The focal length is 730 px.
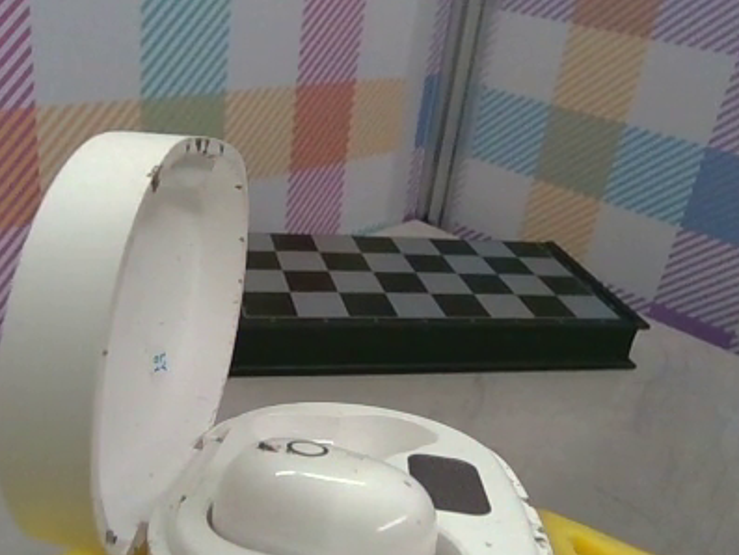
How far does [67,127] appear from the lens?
53.6 centimetres

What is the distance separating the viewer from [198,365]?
111mm

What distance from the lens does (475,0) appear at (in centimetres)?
83.5

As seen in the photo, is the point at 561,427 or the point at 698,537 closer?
the point at 698,537

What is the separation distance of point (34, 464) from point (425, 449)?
0.152 feet

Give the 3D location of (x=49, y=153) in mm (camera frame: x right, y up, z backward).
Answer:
(-236, 91, -531)

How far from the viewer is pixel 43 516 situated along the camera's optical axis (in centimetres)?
6.6

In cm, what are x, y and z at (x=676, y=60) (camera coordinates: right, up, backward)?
(30.9, 21.8, -74.4)

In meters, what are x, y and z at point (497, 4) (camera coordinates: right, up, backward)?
(0.148, 0.314, -0.849)

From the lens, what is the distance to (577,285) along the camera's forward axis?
0.678 metres

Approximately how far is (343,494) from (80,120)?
541 millimetres

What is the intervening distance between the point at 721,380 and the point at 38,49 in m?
0.605

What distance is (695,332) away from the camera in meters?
0.791

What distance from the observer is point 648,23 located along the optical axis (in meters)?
0.751

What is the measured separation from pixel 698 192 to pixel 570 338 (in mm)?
266

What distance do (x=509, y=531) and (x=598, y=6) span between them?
0.804 metres

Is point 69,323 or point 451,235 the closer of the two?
point 69,323

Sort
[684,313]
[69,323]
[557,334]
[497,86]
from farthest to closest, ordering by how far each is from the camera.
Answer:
[497,86]
[684,313]
[557,334]
[69,323]

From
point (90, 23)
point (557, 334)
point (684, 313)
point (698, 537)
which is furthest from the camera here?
point (684, 313)

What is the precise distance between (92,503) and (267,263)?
0.562 meters

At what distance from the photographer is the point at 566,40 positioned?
808 millimetres

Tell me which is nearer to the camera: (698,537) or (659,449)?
(698,537)

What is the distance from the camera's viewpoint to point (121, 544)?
72mm
